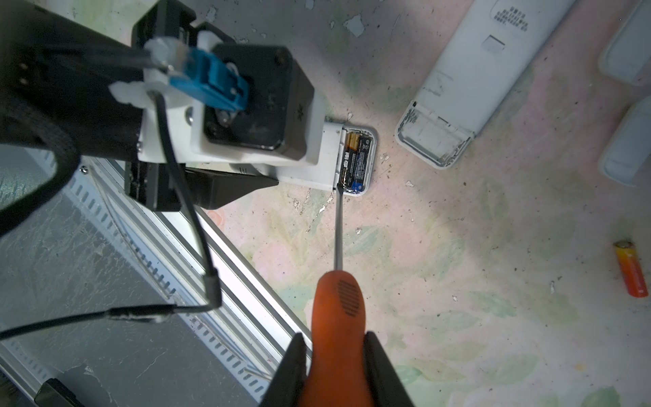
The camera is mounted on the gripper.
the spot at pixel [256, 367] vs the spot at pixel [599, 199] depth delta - 11.6 centimeters
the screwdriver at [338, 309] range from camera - 8.7 centimeters
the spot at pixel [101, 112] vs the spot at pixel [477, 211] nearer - the spot at pixel [101, 112]
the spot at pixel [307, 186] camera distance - 22.5 centimeters
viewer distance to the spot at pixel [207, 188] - 14.5 centimeters
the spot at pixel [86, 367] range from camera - 37.4 centimeters
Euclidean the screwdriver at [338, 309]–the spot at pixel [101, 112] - 12.3 centimeters
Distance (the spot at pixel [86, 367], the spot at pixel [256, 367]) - 32.0 centimeters
